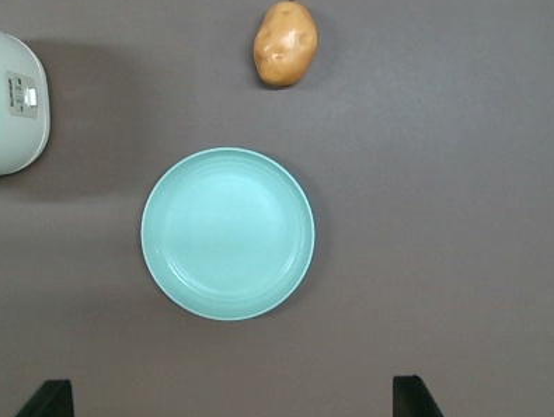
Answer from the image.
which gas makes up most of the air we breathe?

nitrogen

Is point [455, 308] less than 19 inches out from the lens?

Nope

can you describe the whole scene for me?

a round turquoise plate sits on a plain grey-brown surface, with a potato above it near the top edge. part of a white rounded appliance shows at the left edge. two dark gripper fingers poke in at the bottom.

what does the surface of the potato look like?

it's yellowish-tan and mostly smooth, with a few small dimples and spots.

Need depth of the small control panel at [25, 103] from the camera. Round it. Answer in a sentence.

From where the picture was taken, the small control panel at [25, 103] is about 21 inches away.

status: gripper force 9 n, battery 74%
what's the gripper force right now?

9 n

Let me know the depth of point [229, 155]. Round it. Tell me briefly.

Along the camera's viewing axis, point [229, 155] is 24 inches out.

How far apart are the small control panel at [25, 103] and point [455, 308] in real space, point to point? Round it. Answer in a sentence.

As the crow flies, the small control panel at [25, 103] to point [455, 308] is 21 inches.

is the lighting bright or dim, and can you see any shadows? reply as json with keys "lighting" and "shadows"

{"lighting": "moderate, slightly dim", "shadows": true}

